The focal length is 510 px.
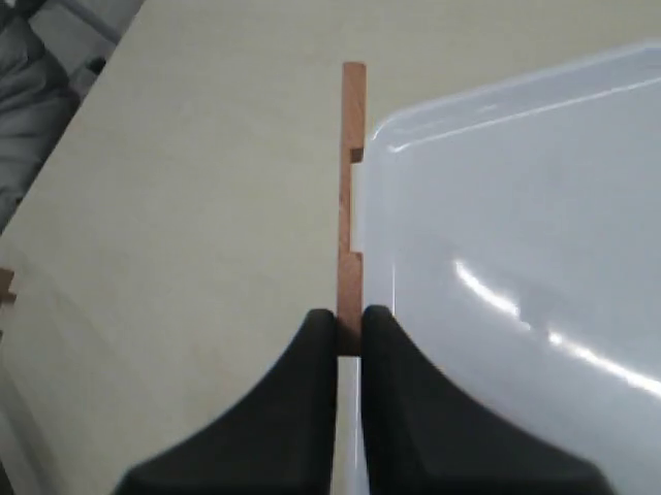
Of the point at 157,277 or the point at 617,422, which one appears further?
the point at 157,277

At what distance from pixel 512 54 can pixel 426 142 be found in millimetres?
69

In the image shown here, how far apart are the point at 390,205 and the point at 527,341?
0.342 feet

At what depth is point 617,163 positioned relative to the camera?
236 mm

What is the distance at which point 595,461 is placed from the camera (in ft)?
0.642

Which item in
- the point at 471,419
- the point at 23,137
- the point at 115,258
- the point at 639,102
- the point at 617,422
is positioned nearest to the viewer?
the point at 471,419

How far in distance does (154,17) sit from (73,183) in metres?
0.194

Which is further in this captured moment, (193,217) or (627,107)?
(193,217)

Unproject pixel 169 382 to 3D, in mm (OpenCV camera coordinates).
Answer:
(-102, 99, 328)

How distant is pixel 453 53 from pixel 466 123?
57mm

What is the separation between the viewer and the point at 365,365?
101 mm

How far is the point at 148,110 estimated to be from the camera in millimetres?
472

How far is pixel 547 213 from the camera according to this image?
9.55 inches

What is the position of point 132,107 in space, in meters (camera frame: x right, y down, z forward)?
(-0.188, -0.115, 0.490)

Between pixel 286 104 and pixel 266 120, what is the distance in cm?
1.9

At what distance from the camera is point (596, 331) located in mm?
212

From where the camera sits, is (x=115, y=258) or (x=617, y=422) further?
(x=115, y=258)

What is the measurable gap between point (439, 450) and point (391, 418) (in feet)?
0.038

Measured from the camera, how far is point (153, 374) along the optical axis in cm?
33.9

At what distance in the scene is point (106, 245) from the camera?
423mm

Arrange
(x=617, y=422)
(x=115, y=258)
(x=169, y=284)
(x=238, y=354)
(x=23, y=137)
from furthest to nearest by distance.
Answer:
(x=23, y=137), (x=115, y=258), (x=169, y=284), (x=238, y=354), (x=617, y=422)

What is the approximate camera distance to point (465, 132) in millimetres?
285

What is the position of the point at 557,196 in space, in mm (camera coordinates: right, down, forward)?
(108, -15, 244)
